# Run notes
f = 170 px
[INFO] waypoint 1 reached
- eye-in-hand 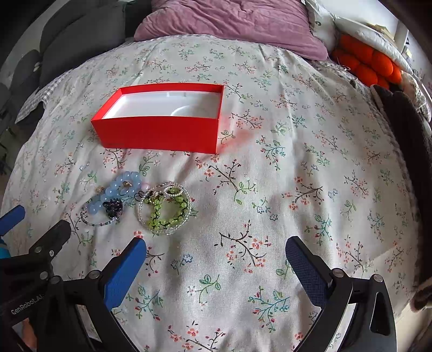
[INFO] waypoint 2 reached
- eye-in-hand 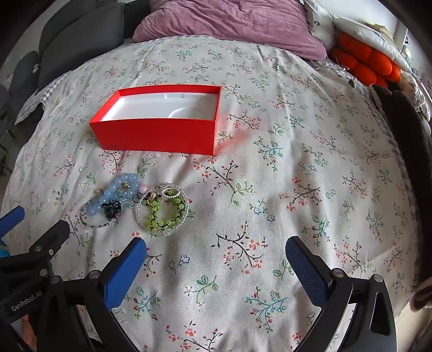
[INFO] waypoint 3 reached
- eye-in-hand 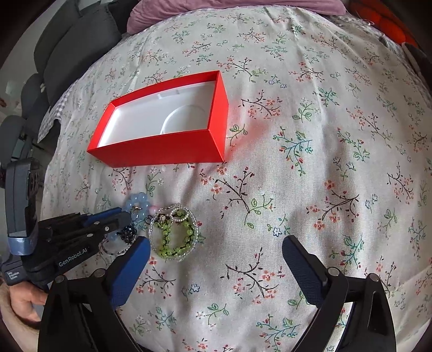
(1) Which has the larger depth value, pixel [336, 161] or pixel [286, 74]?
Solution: Pixel [286, 74]
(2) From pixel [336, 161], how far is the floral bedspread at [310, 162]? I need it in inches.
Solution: 1.3 inches
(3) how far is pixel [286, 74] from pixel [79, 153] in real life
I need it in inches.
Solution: 16.7 inches
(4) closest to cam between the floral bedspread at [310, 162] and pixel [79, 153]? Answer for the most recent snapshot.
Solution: The floral bedspread at [310, 162]
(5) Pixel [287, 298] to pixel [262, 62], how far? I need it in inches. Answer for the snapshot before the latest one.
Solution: 19.2 inches
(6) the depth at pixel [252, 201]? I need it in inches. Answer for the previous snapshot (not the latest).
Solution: 7.5 inches
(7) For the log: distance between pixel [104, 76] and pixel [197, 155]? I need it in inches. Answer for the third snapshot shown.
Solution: 18.0 inches
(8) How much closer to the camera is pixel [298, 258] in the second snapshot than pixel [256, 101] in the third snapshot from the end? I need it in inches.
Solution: 7.5 inches
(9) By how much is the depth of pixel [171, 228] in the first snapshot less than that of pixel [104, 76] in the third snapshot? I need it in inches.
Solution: 5.8 inches
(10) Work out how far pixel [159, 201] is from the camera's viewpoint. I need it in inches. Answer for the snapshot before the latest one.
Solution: 7.4 inches
